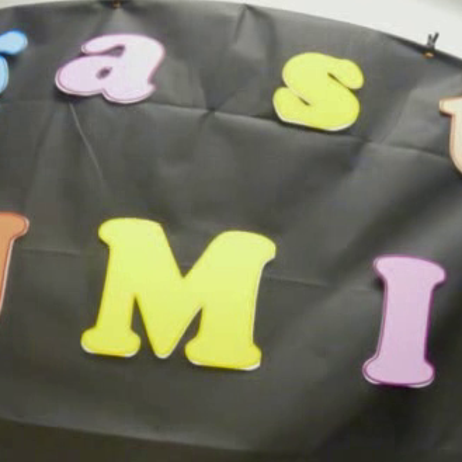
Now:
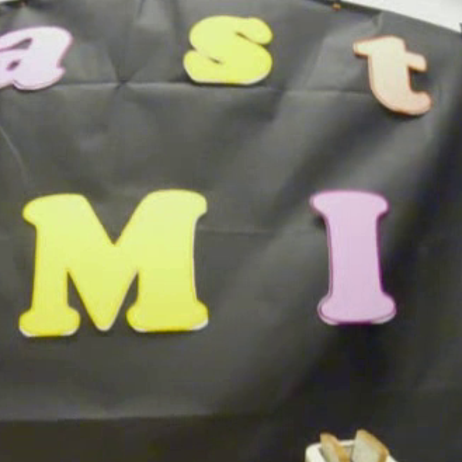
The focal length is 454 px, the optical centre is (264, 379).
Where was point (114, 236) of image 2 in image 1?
[184, 269]
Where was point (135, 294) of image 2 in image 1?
[196, 328]
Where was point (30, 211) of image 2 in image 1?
[105, 230]
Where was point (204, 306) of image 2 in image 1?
[258, 350]
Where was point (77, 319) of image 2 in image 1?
[138, 343]
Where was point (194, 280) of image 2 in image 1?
[253, 323]
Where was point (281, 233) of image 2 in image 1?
[341, 289]
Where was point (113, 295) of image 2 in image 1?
[175, 326]
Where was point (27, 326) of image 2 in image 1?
[89, 342]
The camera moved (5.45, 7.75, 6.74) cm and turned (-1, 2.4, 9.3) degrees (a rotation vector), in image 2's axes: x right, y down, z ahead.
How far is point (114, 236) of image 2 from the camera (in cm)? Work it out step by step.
In image 1: (184, 269)
Lens distortion: too large to triangulate
Depth ~ 79.2 cm
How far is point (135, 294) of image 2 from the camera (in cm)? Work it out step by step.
In image 1: (196, 328)
Lens distortion: too large to triangulate
Depth ~ 81.7 cm
